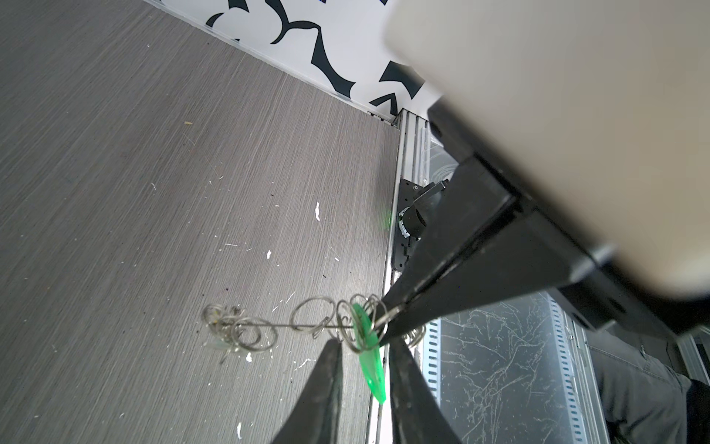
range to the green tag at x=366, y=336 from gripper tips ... 8 millimetres
